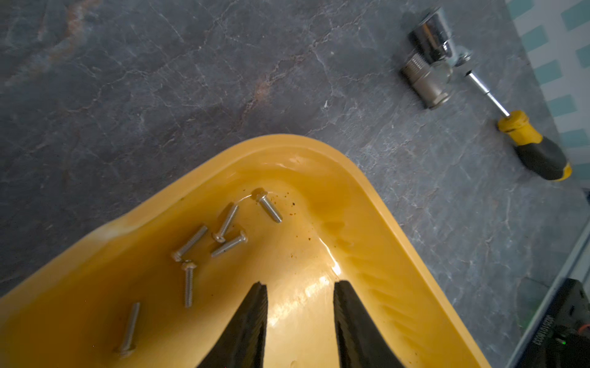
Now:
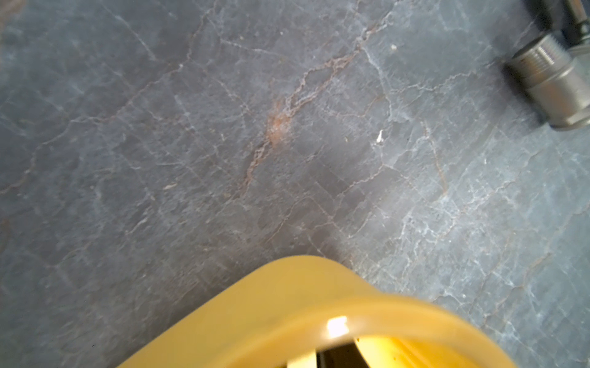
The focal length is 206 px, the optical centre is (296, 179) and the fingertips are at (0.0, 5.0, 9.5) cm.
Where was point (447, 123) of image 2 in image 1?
[367, 101]
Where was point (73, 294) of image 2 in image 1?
[121, 183]
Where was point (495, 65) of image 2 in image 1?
[394, 71]
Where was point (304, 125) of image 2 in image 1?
[278, 92]
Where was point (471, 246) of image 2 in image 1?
[387, 178]
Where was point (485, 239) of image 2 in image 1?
[396, 175]
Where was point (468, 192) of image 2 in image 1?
[383, 144]
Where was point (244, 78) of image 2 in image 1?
[240, 59]
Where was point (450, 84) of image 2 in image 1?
[368, 78]
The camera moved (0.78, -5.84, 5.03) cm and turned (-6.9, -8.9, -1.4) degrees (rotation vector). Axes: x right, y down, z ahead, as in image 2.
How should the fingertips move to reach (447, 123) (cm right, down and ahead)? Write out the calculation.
In image 1: (367, 101)
Lens distortion: small, but non-square pixels can throw off triangulation
Depth ~ 12.2 cm
Right of the camera ~ 9.0 cm
Down from the camera ~ -3.1 cm
Offset = (right, down, depth) - fingertips = (9.0, -3.1, 12.2) - (0.0, 5.0, 9.5) = (9.0, -8.1, 2.7) cm
Between the fingers? no
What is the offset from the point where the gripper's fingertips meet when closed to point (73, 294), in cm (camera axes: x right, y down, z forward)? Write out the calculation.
In image 1: (121, 183)
Lens distortion: small
Without the rotation = (121, 183) rotated by (6.9, 8.9, 1.4) degrees = (169, 155)
Parallax in y = 155 - 294 = -139 px
Pixels from centre = 155 - 179 = -24 px
Depth = (focal length * move down - pixels from centre * move ahead) / parallax = (206 * (-5.84) - (-24) * 5.03) / (-139) = (-1203.04 - (-120.72)) / (-139) = -1082.32 / (-139) = 7.8 cm
Right of the camera ~ -8.4 cm
Down from the camera ~ 4.1 cm
Offset = (right, down, depth) - fingertips = (-8.4, 4.1, 7.8) - (0.0, 5.0, 9.5) = (-8.4, -0.9, -1.7) cm
Between the fingers? no
